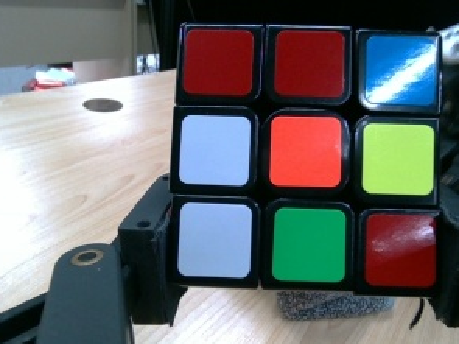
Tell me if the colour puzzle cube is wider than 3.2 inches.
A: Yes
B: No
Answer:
B
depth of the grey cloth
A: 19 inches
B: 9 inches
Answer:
B
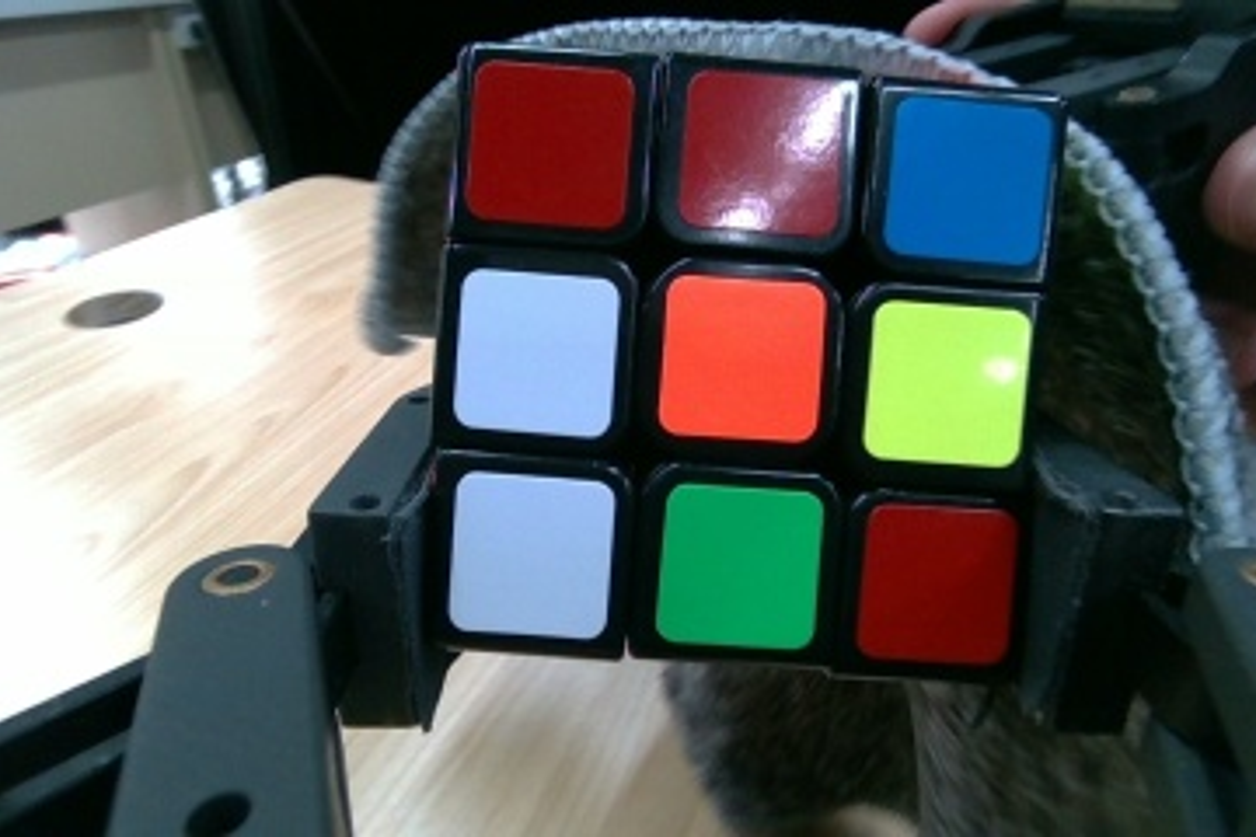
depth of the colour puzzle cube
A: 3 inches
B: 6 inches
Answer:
A
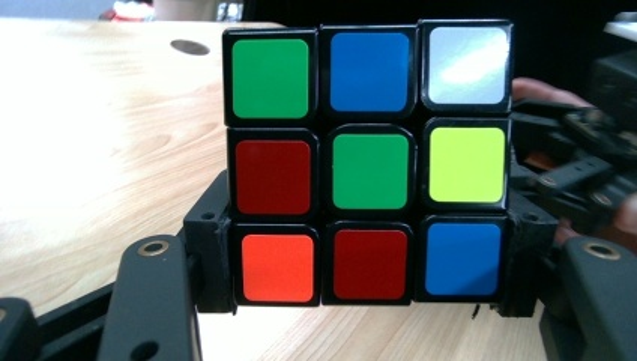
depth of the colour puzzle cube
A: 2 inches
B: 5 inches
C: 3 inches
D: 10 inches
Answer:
C
